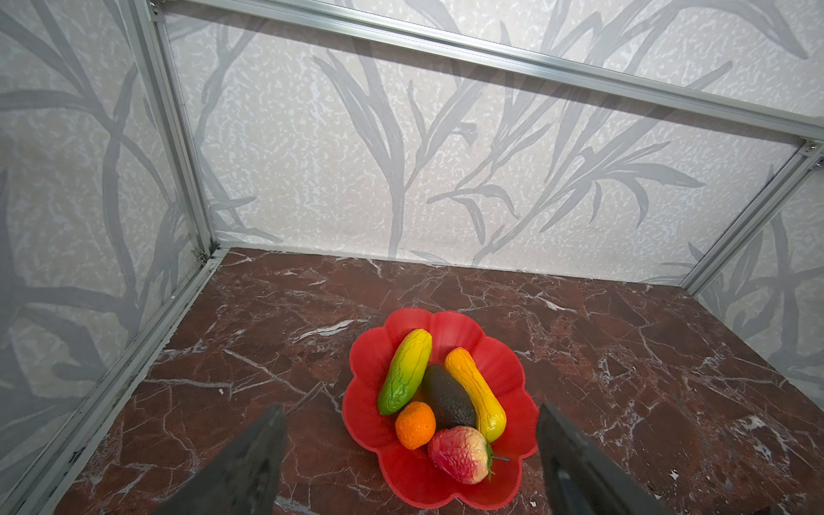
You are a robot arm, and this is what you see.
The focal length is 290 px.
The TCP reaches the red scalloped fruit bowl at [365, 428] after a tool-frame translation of 49 mm left, 231 mm down and 157 mm forward.
